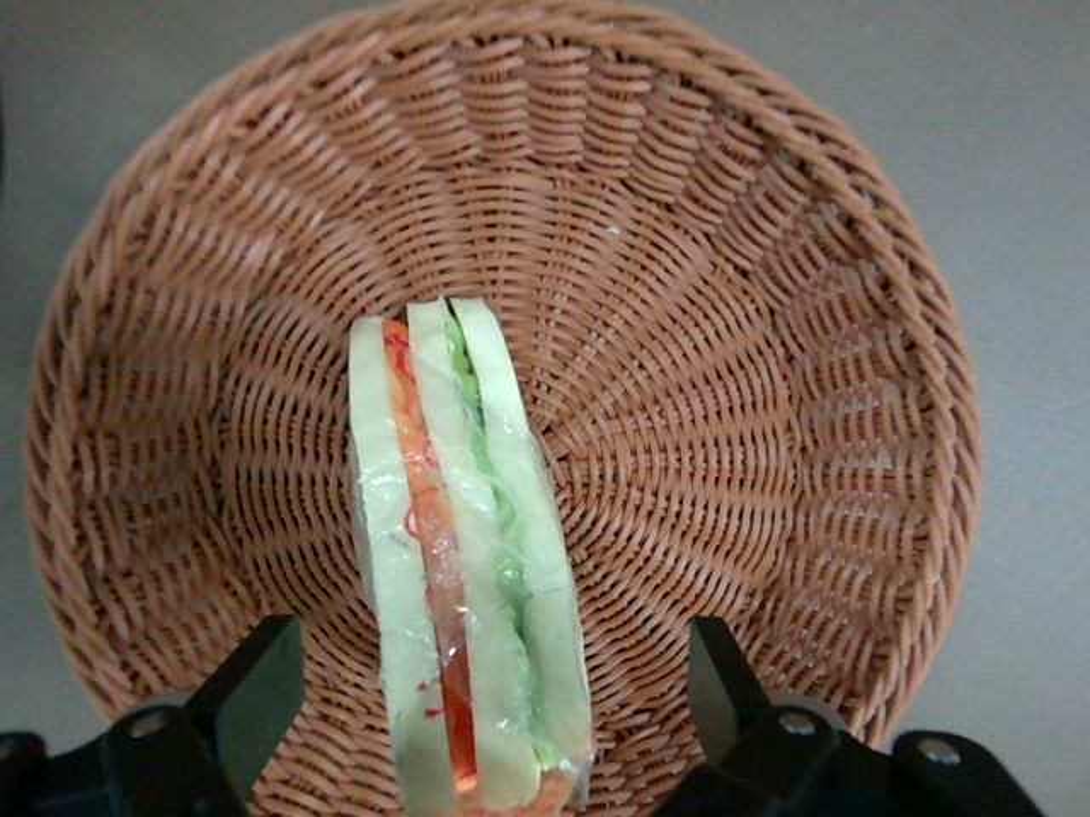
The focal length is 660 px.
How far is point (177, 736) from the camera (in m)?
0.10
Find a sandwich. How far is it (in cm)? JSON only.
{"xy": [465, 564], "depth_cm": 16.3}
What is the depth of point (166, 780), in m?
0.09
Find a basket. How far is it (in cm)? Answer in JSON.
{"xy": [820, 341], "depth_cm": 22.9}
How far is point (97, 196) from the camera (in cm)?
24.2
